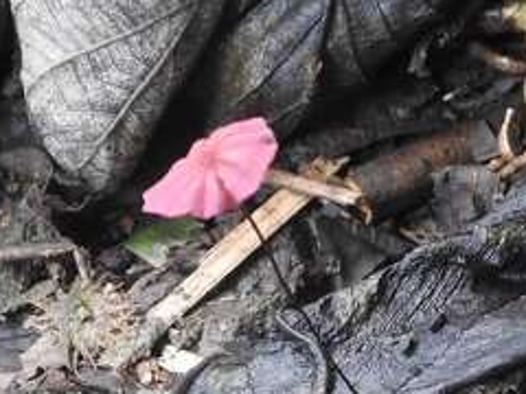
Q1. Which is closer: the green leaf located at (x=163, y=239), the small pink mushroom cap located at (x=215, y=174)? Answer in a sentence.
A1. Of the green leaf located at (x=163, y=239) and the small pink mushroom cap located at (x=215, y=174), the one in front from the camera's view is the small pink mushroom cap.

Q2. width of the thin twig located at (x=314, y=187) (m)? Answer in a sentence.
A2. To grasp the thin twig located at (x=314, y=187), the gripper must open about 0.002 m.

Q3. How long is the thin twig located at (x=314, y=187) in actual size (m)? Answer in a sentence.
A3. A ruler laid along the thin twig located at (x=314, y=187) would read about 0.011 m.

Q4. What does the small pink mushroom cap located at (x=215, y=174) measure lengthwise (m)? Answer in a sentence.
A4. Based on the photo, the length of the small pink mushroom cap located at (x=215, y=174) is estimated at 0.014 m.

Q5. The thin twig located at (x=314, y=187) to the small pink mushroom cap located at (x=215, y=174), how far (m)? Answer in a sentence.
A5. As the crow flies, the thin twig located at (x=314, y=187) to the small pink mushroom cap located at (x=215, y=174) is 0.047 m.

